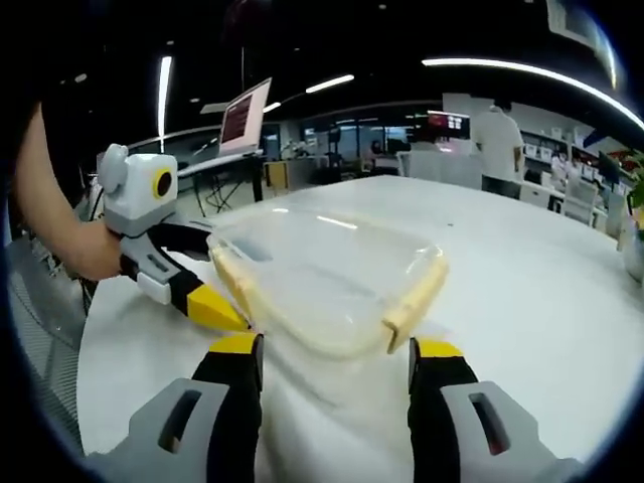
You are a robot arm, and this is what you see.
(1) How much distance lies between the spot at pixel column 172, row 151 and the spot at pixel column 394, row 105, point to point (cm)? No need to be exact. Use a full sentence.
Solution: The distance of the spot at pixel column 172, row 151 from the spot at pixel column 394, row 105 is about 585 centimetres.
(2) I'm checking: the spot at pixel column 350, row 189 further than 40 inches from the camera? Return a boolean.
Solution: False
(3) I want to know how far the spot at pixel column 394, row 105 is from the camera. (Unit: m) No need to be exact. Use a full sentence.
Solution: Seen from the camera, the spot at pixel column 394, row 105 lies at a depth of 4.24 metres.
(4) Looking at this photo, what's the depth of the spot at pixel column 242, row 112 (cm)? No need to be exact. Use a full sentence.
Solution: Relative to the camera, the spot at pixel column 242, row 112 sits at a depth of 60 centimetres.
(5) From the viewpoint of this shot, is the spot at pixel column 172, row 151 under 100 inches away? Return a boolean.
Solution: False
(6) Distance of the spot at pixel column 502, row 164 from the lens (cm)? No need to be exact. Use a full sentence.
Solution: The camera is separated from the spot at pixel column 502, row 164 by 155 centimetres.
